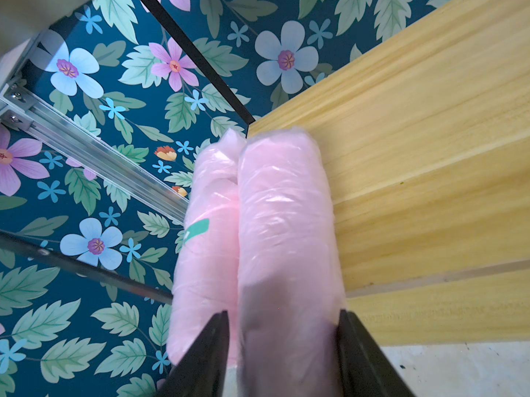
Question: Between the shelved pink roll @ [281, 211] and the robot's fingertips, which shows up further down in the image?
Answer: the robot's fingertips

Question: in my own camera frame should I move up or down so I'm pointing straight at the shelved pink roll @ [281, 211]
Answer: up

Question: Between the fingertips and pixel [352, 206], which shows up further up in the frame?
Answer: pixel [352, 206]

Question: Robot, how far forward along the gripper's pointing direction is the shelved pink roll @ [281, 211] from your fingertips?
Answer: approx. 1.3 inches

